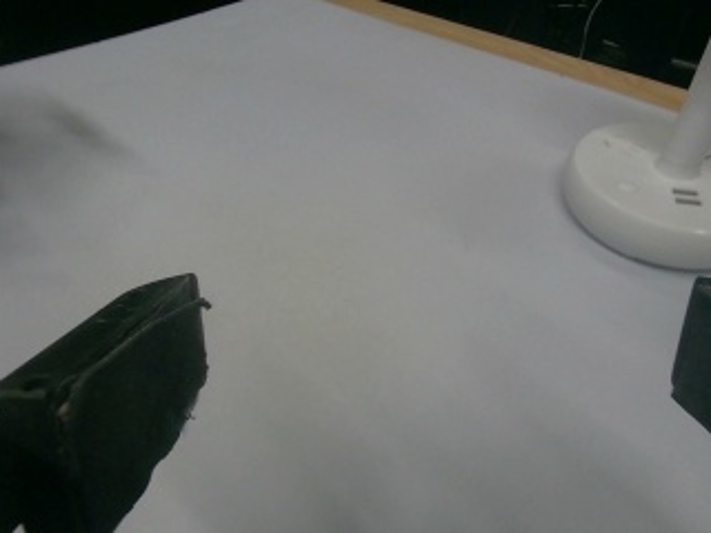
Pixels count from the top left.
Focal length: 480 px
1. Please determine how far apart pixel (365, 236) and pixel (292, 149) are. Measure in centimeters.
About 11.0 centimeters.
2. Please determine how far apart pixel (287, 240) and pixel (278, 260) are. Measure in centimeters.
About 1.7 centimeters.
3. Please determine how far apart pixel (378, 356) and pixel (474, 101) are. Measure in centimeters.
About 26.5 centimeters.
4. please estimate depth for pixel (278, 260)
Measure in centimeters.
About 27.0 centimeters.
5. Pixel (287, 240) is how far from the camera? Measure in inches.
About 11.1 inches.
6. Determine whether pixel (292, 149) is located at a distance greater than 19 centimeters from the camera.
Yes.
